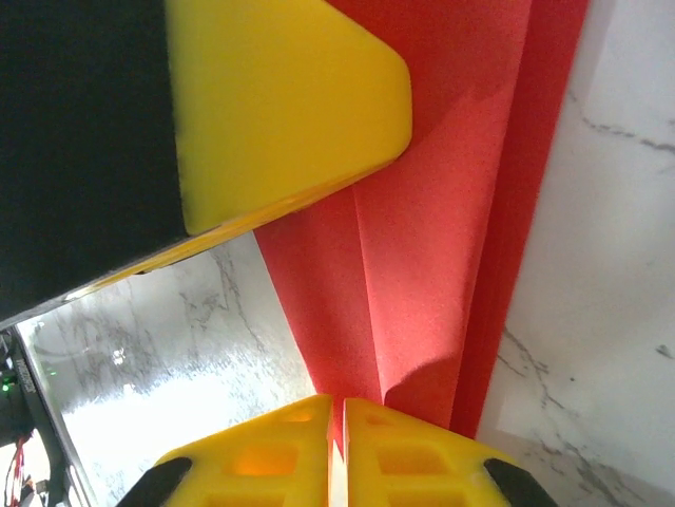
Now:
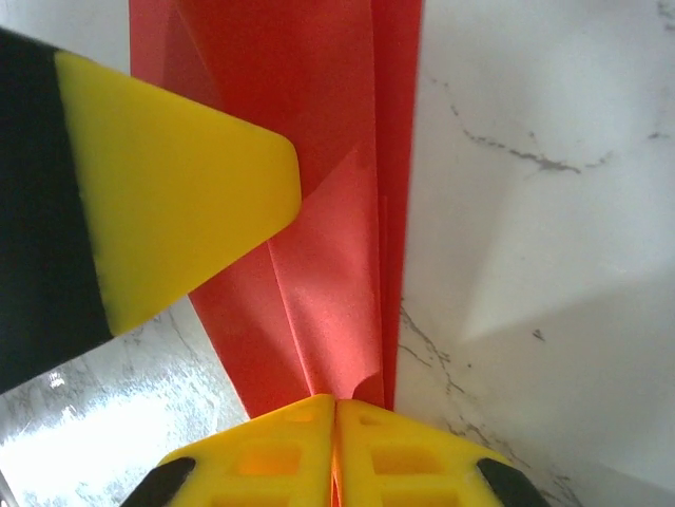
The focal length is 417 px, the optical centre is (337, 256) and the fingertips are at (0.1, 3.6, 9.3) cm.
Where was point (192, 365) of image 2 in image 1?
[258, 355]
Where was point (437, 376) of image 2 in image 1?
[531, 388]
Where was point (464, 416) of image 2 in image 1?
[561, 434]
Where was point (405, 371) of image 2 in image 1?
[494, 379]
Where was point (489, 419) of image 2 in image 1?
[593, 440]
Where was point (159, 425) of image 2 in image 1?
[221, 411]
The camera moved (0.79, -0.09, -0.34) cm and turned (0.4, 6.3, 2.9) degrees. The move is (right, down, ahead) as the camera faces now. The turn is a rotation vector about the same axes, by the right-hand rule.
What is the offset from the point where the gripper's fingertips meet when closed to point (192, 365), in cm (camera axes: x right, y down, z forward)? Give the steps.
Same point in image 1: (258, 355)
Lens distortion: small
With the camera's turn undone = (258, 355) rotated by (-0.4, -6.3, -2.9) degrees = (215, 366)
Parallax in x = 215 - 192 = 23 px
Pixels from centre = 215 - 337 = -122 px
Depth = (focal length * move right - pixels from centre * move ahead) / parallax = (417 * 0.79 - (-122) * (-0.34)) / 23 = (329.43 - 41.48) / 23 = 287.95 / 23 = 12.5 cm
Right of the camera = (x - centre x) * depth / focal length = (192 - 337) * 12.5 / 417 = -4.3 cm
Down from the camera = (y - centre y) * depth / focal length = (365 - 256) * 12.5 / 417 = 3.3 cm
From the fingertips = (right, down, depth) - fingertips = (-4.3, 3.3, 12.5) - (0.1, 3.6, 9.3) = (-4.4, -0.3, 3.2) cm
Between the fingers? no
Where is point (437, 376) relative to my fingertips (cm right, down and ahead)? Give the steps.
Same point in image 1: (531, 388)
Lens distortion: small
With the camera's turn undone = (531, 388) rotated by (-0.4, -6.3, -2.9) degrees = (484, 377)
Parallax in x = 484 - 437 = 47 px
Pixels from centre = 484 - 337 = 147 px
Depth = (focal length * move right - pixels from centre * move ahead) / parallax = (417 * 0.79 - 147 * (-0.34)) / 47 = (329.43 - (-49.98)) / 47 = 379.41 / 47 = 8.1 cm
Right of the camera = (x - centre x) * depth / focal length = (437 - 337) * 8.1 / 417 = 1.9 cm
Down from the camera = (y - centre y) * depth / focal length = (376 - 256) * 8.1 / 417 = 2.3 cm
From the fingertips = (right, down, depth) - fingertips = (1.9, 2.3, 8.1) - (0.1, 3.6, 9.3) = (1.8, -1.3, -1.2) cm
Between the fingers? maybe
